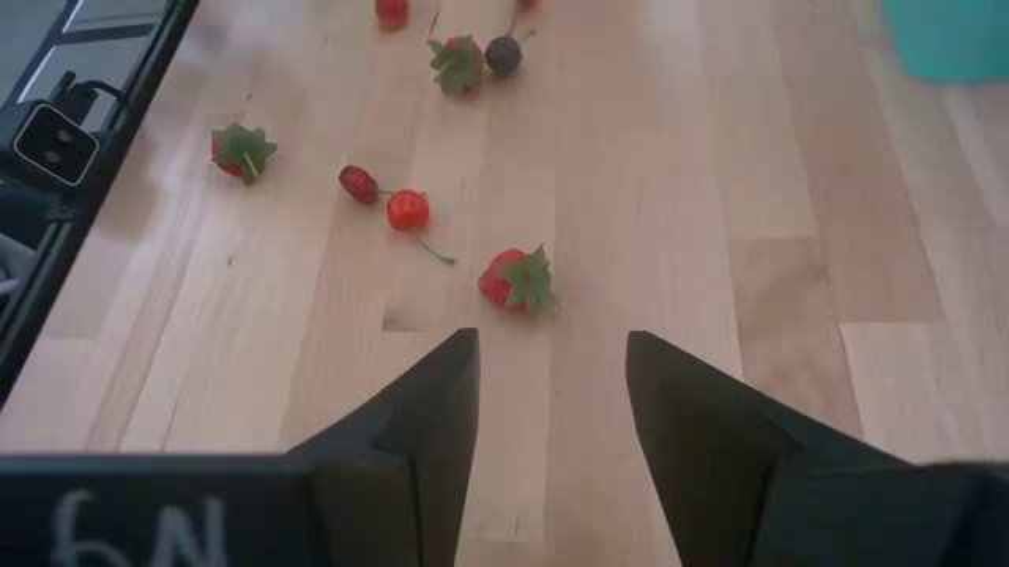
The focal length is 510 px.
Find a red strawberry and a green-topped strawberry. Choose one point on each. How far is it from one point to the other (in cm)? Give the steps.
Red strawberry: pixel (358, 183), depth ≈ 31.0 cm
Green-topped strawberry: pixel (240, 147), depth ≈ 32.9 cm
Offset in the image plane ≈ 8.7 cm
Depth offset = 32.9 − 31.0 = 1.9 cm
Distance = √(offset in the image plane² + depth offset²) = √(8.7² + 1.9²) = 8.9 cm
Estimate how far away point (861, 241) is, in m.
0.26
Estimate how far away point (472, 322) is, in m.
0.28
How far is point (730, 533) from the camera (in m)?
0.07
